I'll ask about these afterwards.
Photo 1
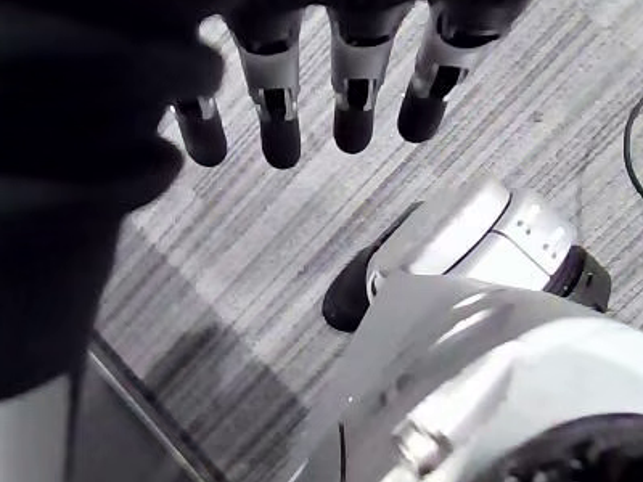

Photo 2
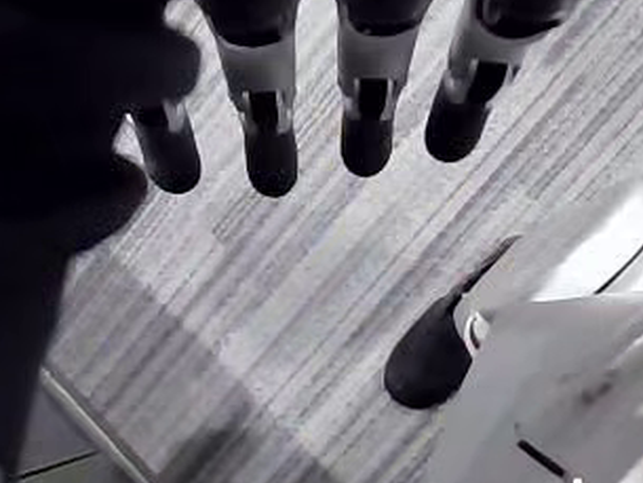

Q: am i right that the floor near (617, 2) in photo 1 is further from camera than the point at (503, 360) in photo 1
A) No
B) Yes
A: B) Yes
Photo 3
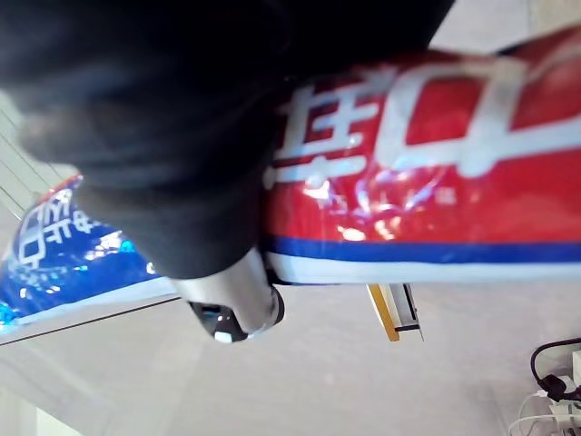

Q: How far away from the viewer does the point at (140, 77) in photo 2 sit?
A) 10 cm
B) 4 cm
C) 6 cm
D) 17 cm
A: C) 6 cm
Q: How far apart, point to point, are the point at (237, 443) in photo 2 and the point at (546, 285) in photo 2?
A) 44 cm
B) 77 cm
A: A) 44 cm
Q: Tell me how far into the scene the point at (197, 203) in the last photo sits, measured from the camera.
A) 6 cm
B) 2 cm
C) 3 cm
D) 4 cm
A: A) 6 cm
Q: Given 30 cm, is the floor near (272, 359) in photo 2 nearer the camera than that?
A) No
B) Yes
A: A) No
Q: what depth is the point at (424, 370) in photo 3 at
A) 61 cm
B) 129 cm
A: A) 61 cm
